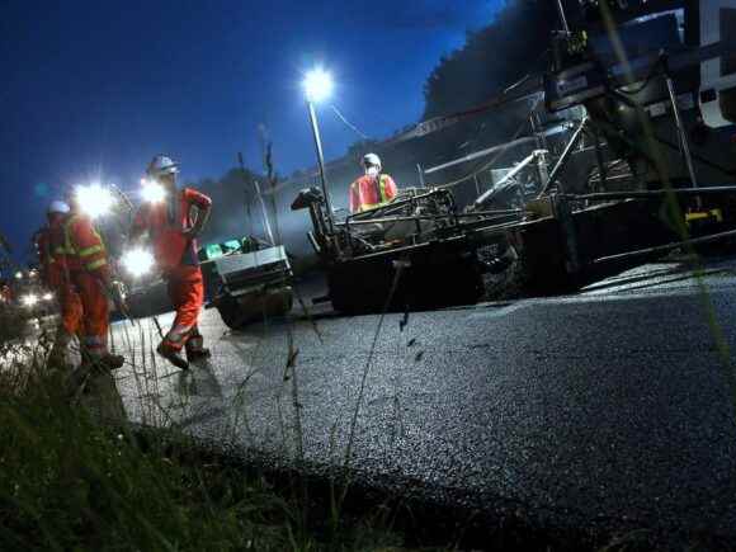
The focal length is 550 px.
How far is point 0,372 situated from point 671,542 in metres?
2.88

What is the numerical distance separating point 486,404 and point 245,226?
3917 centimetres

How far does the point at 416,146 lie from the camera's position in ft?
105

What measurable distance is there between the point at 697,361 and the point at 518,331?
4.39 ft

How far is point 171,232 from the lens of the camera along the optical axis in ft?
16.7

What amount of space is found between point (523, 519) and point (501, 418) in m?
0.69

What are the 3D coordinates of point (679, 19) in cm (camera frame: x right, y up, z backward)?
(383, 315, -653)

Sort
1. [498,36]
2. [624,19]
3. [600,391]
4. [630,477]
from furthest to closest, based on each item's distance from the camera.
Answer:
1. [498,36]
2. [624,19]
3. [600,391]
4. [630,477]

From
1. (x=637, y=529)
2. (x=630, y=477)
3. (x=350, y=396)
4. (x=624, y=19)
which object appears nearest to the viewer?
(x=637, y=529)

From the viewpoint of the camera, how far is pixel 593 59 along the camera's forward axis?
5344mm

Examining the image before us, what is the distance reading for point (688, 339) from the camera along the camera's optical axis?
2471mm

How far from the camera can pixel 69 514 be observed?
1354 mm

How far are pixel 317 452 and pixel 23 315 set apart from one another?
2124mm

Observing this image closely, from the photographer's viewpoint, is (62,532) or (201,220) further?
(201,220)

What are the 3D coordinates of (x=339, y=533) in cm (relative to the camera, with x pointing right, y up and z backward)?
(-8, -71, -152)

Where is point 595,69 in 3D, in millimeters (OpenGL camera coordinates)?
(2259, 2050, -5320)

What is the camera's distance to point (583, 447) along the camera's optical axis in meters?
1.64

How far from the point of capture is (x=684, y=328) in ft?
8.78

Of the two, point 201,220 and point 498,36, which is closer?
point 201,220

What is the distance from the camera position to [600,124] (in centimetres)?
583

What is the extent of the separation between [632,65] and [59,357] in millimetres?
5135

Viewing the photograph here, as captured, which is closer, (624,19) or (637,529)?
(637,529)

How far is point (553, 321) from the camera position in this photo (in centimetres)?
351
